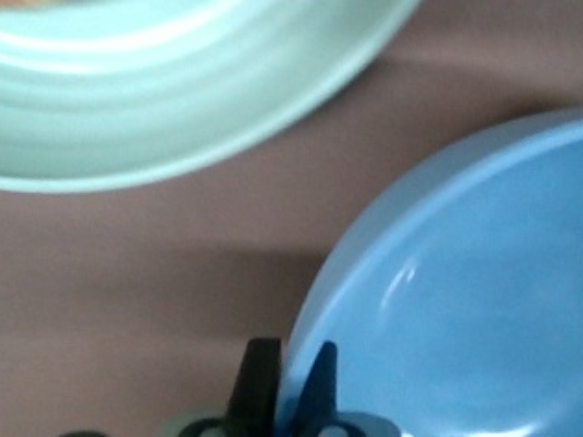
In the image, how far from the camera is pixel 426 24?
0.565 ft

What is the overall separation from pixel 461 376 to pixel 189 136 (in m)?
0.102

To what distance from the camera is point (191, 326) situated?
20.9cm

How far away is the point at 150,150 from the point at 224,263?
1.83 inches

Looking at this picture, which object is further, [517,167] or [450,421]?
[450,421]

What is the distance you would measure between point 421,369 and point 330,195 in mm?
55

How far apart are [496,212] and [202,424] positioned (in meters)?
0.094

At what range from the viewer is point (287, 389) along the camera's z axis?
0.140 meters

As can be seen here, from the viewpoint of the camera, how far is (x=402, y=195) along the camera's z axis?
148 millimetres

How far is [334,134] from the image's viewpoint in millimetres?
185

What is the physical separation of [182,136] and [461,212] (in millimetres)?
72

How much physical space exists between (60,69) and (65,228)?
0.154 ft

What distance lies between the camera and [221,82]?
0.168 m

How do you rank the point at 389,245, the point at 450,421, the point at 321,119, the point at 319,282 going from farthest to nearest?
the point at 450,421 > the point at 321,119 > the point at 319,282 > the point at 389,245

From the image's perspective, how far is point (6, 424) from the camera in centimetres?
22.6

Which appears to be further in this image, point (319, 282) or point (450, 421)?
point (450, 421)

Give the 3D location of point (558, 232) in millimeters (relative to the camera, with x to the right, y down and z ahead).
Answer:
(70, 4, 186)

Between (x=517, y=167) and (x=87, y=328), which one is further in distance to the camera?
(x=87, y=328)

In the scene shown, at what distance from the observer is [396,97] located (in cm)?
18.0

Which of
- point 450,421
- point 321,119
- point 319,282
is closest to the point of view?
point 319,282

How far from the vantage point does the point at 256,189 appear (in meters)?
0.192

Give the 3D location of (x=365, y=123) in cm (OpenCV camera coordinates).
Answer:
(1.9, -2.5, 18.3)

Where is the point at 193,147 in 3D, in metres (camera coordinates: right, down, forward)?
(-0.022, -0.016, 0.163)
